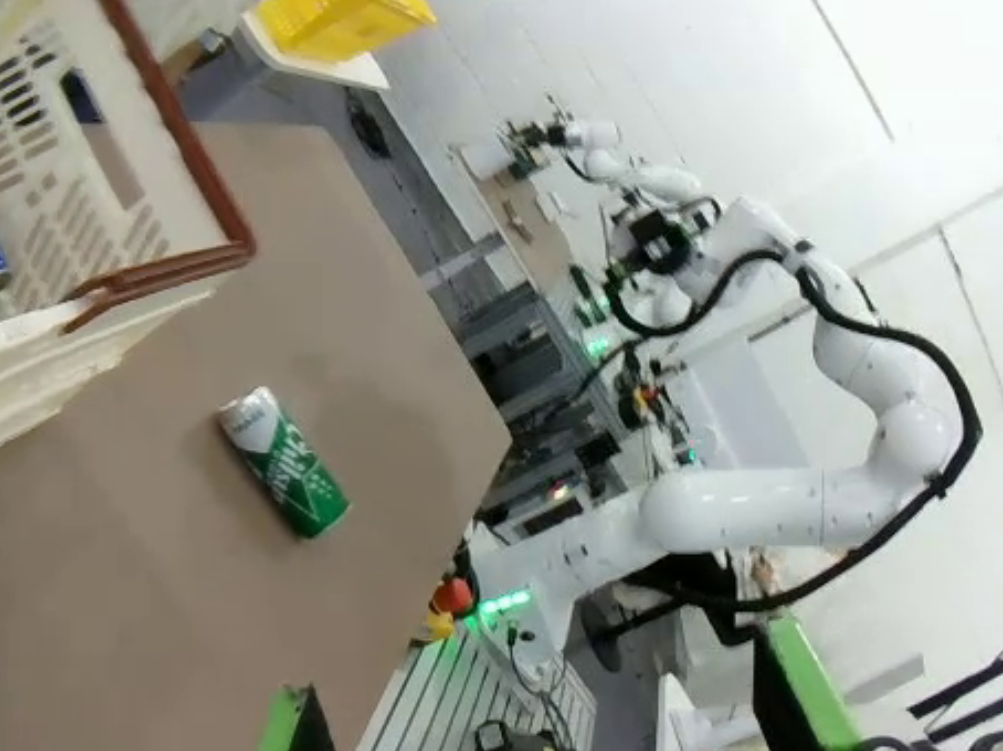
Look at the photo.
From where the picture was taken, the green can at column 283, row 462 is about 65 cm away.
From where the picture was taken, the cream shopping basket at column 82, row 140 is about 42 cm away.
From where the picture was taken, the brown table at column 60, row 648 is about 42 cm away.
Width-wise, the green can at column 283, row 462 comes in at 5 cm.
